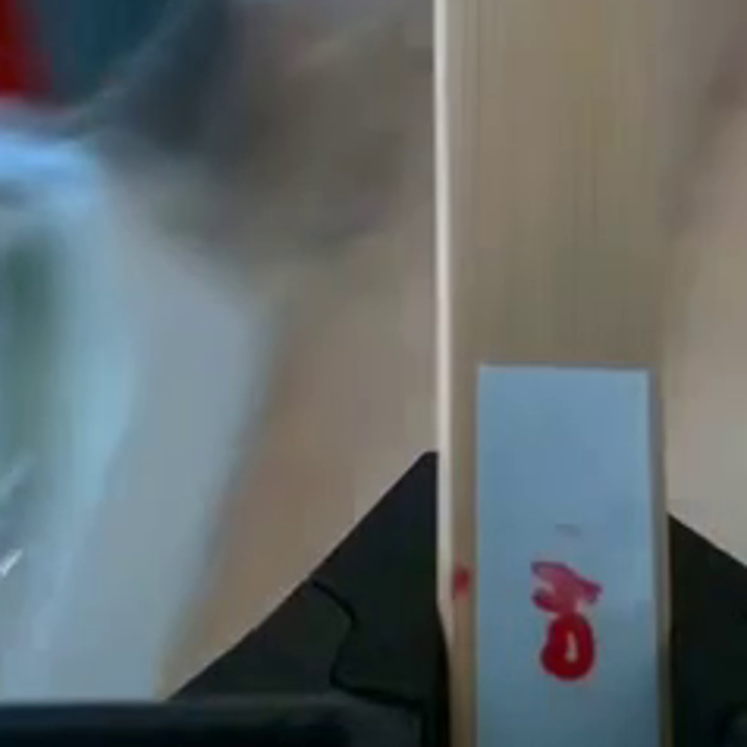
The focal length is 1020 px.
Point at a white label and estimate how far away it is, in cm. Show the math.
Position in the image: (569, 644)
Edge pixels: (479, 622), (657, 620)
Size in pixels = √((657 − 479)² + (622 − 620)²) = 178 px
Real size ≈ 1.2 cm
Depth = focal length × real size / size in pixels = 1020 × 1.2 / 178 = 6.9 cm
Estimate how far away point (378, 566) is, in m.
0.08
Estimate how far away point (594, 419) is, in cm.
7.1
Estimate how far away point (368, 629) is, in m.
0.07
